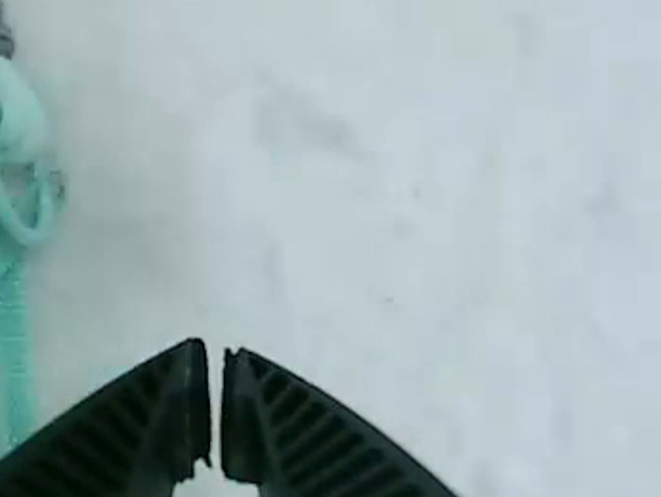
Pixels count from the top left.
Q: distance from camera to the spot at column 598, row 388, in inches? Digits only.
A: 6.8
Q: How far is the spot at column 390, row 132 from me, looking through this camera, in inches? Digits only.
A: 6.3
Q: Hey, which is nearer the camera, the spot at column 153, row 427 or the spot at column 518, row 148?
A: spot at column 153, row 427
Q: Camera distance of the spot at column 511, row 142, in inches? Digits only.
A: 6.4
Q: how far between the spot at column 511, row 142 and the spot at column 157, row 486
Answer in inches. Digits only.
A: 3.5
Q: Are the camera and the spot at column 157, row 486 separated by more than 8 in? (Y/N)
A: N
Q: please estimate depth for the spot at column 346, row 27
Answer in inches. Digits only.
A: 6.1
